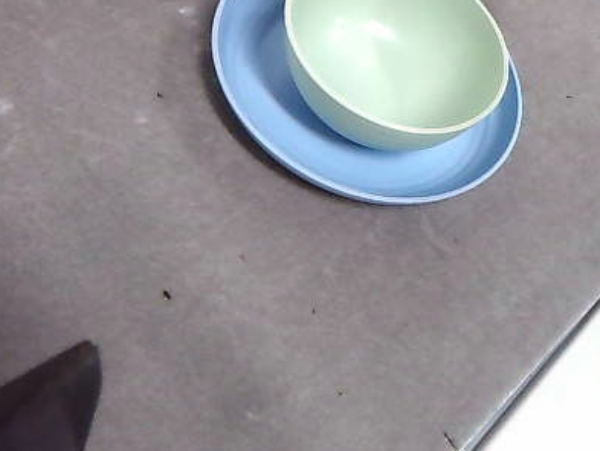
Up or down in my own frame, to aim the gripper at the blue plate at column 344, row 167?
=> down
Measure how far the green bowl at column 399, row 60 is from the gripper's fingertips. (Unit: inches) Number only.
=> 14.2
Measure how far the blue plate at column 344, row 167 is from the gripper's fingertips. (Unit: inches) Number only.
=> 11.3
